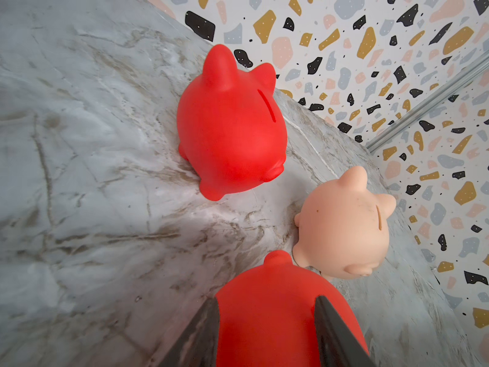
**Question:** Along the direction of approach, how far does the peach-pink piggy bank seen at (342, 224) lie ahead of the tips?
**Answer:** About 0.115m.

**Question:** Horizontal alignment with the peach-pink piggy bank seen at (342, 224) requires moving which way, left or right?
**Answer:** Right.

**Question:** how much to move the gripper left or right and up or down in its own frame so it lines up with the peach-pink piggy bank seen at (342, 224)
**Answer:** Right 0.077m, down 0.039m.

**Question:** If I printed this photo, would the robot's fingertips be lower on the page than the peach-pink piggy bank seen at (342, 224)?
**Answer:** Yes.

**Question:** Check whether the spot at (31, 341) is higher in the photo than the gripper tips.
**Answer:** No.

